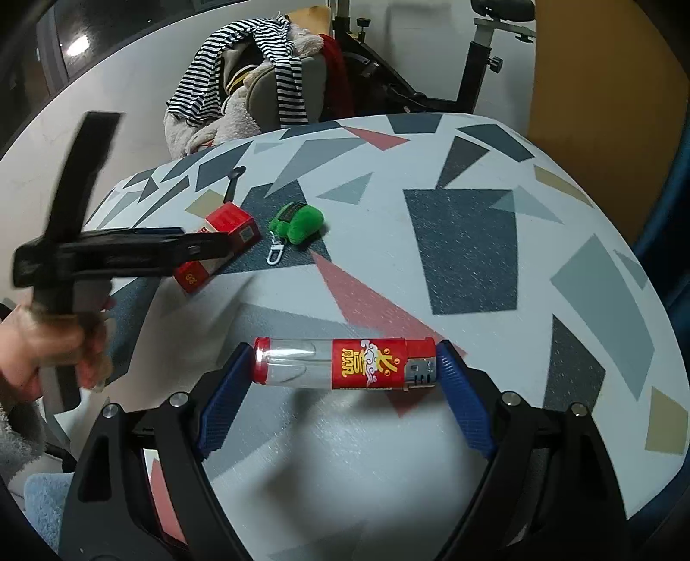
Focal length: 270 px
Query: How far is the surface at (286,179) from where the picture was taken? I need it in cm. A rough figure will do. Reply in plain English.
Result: From the lens, the surface at (286,179) is about 30 cm away.
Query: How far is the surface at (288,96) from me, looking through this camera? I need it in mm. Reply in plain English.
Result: The camera sees the surface at (288,96) at a depth of 566 mm.
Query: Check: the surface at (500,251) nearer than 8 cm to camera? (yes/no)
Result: No.
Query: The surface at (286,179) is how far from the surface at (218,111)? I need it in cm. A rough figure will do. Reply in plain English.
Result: Between the surface at (218,111) and the surface at (286,179), the distance is 67 cm.
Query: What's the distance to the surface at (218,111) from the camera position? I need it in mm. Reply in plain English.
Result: The camera is separated from the surface at (218,111) by 687 mm.
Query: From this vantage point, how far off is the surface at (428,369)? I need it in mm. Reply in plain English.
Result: Relative to the camera, the surface at (428,369) sits at a depth of 106 mm.
